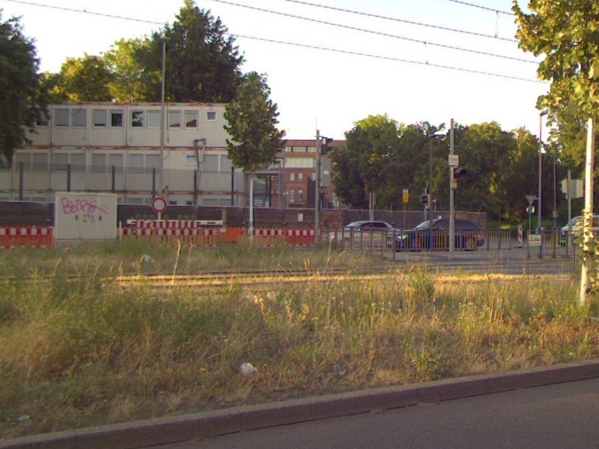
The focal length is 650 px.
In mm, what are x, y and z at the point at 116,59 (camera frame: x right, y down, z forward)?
(-18773, -16474, 69292)

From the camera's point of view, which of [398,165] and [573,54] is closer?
[573,54]

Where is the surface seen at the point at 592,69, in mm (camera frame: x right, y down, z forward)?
(3801, -1935, 8091)

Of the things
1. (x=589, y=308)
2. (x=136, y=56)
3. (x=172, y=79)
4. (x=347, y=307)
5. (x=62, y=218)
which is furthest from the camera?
(x=136, y=56)

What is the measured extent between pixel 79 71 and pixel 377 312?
64009 mm

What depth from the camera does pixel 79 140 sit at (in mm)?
44192

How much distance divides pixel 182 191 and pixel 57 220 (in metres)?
18.5

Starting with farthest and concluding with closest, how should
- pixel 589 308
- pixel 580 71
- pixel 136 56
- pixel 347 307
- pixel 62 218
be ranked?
pixel 136 56 > pixel 62 218 > pixel 580 71 > pixel 589 308 > pixel 347 307

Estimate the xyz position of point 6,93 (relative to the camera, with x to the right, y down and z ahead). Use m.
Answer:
(-15.58, -6.76, 36.45)

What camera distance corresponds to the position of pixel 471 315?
7397 millimetres

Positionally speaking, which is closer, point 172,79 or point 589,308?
point 589,308

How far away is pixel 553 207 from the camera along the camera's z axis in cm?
6489

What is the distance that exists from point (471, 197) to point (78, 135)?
2846 cm

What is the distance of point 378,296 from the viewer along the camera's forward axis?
884cm

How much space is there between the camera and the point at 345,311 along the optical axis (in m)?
7.95

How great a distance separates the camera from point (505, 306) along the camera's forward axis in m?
7.81

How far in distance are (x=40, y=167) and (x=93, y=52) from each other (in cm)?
2595

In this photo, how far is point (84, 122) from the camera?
1739 inches

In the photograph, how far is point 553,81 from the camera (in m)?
9.35

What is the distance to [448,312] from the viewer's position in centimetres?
806

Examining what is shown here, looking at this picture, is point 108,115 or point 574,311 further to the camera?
point 108,115

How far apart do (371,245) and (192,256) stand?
5.76 meters

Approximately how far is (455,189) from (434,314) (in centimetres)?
4519
